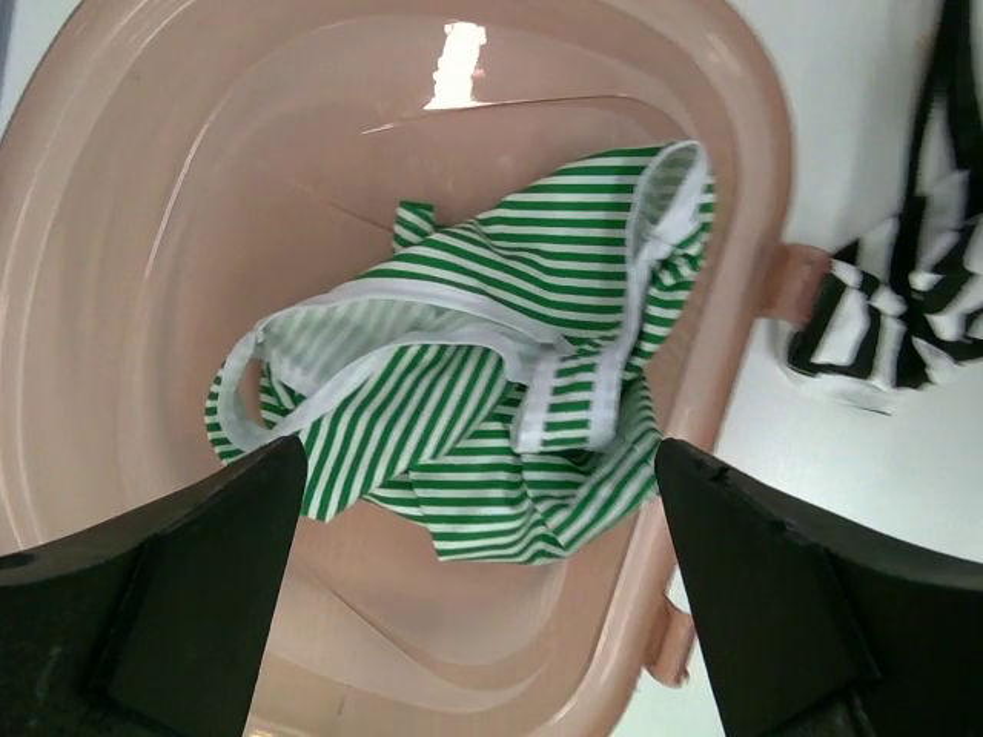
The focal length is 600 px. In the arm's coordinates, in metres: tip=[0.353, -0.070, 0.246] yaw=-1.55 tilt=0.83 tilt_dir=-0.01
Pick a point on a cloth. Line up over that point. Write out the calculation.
Cloth: pixel (463, 390)
Spot straight below the gripper: (478, 399)
Offset right in the picture ≈ -0.008 m
Offset up in the picture ≈ 0.005 m
Picture right, in the arm's axes = (cos(yaw), sin(yaw)) = (cos(-1.55), sin(-1.55)) = (0.021, -1.000)
Picture up, in the arm's axes = (-sin(yaw), cos(yaw)) = (1.000, 0.021)
Move = offset right × picture right + offset up × picture up = -0.008 × (0.021, -1.000) + 0.005 × (1.000, 0.021) = (0.005, 0.008) m
New position = tip + move = (0.353, -0.070) + (0.005, 0.008) = (0.358, -0.062) m
Length of the move = √(0.005² + 0.008²) = 0.009 m
Already lined up (within 0.02 m)? 0.009 < 0.02, so yes
